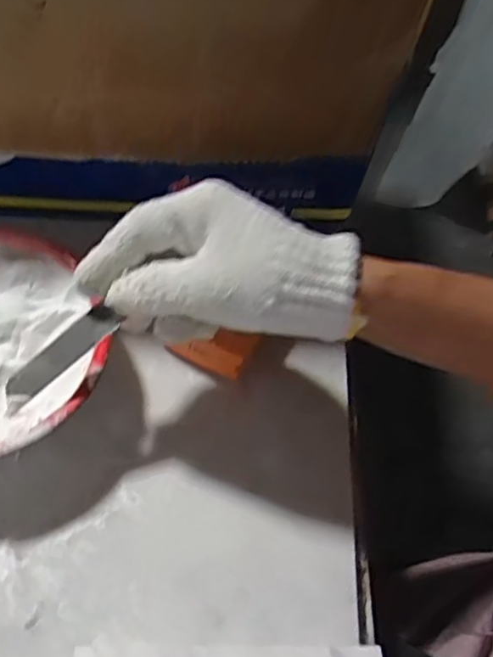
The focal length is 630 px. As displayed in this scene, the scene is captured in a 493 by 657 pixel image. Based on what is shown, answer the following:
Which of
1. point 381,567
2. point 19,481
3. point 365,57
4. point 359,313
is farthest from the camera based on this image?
point 381,567

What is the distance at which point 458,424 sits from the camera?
619mm

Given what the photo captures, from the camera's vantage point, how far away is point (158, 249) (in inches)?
13.08

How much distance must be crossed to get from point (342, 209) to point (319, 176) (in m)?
0.04

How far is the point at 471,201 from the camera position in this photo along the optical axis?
1492mm

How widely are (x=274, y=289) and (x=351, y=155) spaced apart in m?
0.18

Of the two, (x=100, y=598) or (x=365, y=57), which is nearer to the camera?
(x=100, y=598)

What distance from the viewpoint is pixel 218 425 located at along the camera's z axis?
403 mm

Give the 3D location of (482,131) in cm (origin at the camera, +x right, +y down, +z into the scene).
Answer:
(45.3, -37.5, 141.6)

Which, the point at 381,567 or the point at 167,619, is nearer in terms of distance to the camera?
the point at 167,619

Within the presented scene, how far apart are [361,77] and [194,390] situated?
0.21m

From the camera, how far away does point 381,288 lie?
32.1 centimetres

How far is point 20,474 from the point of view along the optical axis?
0.36 m

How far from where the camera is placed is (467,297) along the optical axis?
33.5 centimetres

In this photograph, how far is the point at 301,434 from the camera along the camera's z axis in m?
0.41

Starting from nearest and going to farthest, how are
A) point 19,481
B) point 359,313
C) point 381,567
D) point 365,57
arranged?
point 359,313
point 19,481
point 365,57
point 381,567

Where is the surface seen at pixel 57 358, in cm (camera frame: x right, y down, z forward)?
(-10.5, 1.7, 33.6)

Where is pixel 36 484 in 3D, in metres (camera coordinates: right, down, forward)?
(-0.127, 0.094, 0.356)

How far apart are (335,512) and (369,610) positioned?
59 millimetres

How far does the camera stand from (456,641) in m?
0.39

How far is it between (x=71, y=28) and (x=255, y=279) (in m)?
0.18

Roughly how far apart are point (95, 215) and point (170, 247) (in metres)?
0.17
